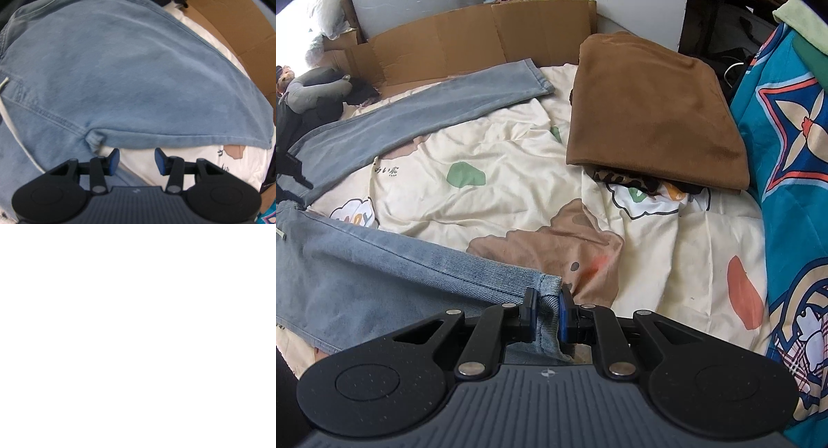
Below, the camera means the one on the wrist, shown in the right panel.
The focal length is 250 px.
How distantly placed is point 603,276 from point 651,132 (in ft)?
0.665

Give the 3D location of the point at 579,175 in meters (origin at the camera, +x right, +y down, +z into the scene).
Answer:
(0.043, -0.083, 0.353)

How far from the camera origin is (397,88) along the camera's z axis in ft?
2.133

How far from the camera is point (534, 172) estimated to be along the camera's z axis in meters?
0.366

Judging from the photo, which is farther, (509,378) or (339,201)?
(339,201)

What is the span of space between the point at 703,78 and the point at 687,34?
0.229 meters

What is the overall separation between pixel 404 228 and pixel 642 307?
328mm

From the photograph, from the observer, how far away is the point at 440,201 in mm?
351

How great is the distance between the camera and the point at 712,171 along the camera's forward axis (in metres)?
0.294

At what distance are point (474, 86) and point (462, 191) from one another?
13.06 inches

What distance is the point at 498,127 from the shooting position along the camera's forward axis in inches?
17.25

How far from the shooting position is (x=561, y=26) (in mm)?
429

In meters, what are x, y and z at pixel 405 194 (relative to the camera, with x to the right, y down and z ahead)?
(-0.236, -0.069, 0.378)

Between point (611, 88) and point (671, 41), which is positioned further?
point (671, 41)

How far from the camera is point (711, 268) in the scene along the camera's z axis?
271 mm

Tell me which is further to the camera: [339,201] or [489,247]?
[339,201]

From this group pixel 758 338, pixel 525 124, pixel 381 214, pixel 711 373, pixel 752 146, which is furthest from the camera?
pixel 525 124

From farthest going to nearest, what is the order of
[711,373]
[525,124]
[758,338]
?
[525,124]
[758,338]
[711,373]

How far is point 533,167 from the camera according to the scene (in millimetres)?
368

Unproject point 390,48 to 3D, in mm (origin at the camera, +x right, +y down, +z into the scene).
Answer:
(-515, -611, 554)

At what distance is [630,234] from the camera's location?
1.009 ft

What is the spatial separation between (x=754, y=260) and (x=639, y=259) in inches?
6.74

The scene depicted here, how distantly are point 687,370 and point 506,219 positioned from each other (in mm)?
303
